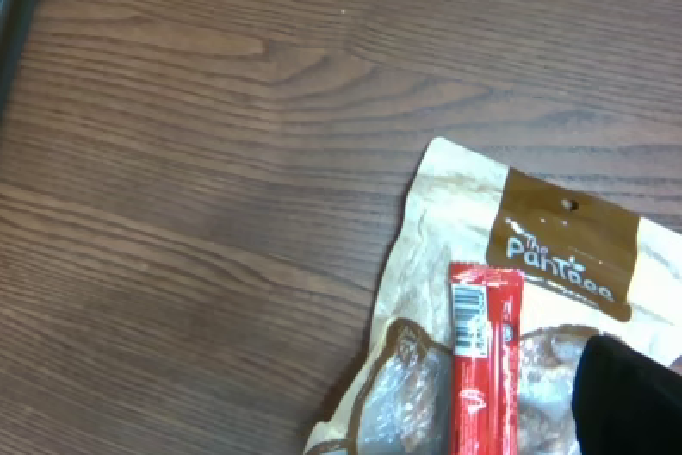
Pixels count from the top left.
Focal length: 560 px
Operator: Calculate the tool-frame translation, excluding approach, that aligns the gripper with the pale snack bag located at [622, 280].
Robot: right by 0.171 metres / down by 0.093 metres
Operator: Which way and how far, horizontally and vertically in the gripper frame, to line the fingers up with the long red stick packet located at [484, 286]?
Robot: right by 0.102 metres / down by 0.093 metres
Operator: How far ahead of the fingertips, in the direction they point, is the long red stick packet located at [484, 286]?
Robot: 0.142 metres
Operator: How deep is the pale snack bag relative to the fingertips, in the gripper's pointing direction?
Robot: 0.147 metres
